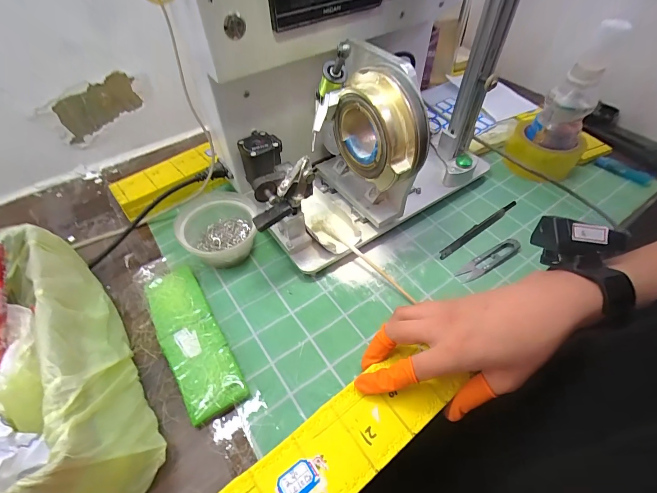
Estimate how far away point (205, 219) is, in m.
0.404
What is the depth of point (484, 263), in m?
0.419
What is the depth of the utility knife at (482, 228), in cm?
45.7
